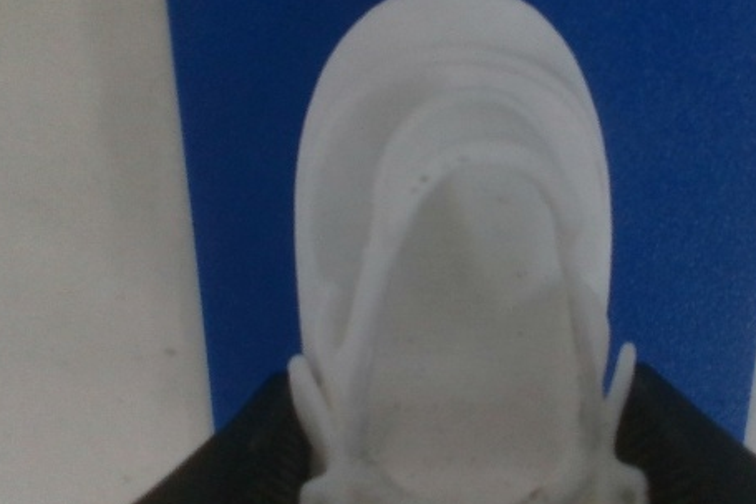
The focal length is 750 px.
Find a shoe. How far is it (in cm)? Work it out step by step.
Position in the image: (460, 418)
Edge pixels: (300, 279), (609, 254)
Size in pixels = √((609 - 300)² + (279 - 254)²) = 310 px
Physical size ≈ 5.5 cm
Distance = focal length × physical size / size in pixels = 750 × 5.5 / 310 = 13.3 cm
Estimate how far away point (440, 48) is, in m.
0.123
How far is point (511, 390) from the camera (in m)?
0.124
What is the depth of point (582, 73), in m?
0.126
